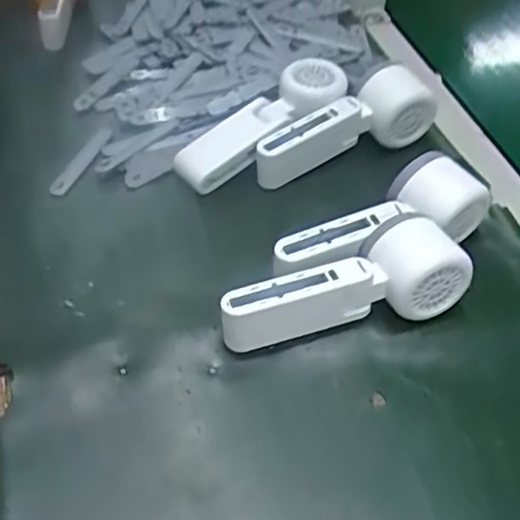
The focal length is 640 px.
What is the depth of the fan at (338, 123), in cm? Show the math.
Opposite edges: (260, 185), (427, 87)
Physical size ~ 16.7 cm
Size in pixels = sqrt((427 - 260)**2 + (185 - 87)**2) = 194 px
Depth = focal length * physical size / size in pixels = 640 * 16.7 / 194 = 55.1 cm
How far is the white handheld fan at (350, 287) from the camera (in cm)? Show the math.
Opposite edges: (230, 350), (459, 246)
Physical size ~ 16.8 cm
Size in pixels = sqrt((459 - 230)**2 + (350 - 246)**2) = 252 px
Depth = focal length * physical size / size in pixels = 640 * 16.8 / 252 = 42.7 cm
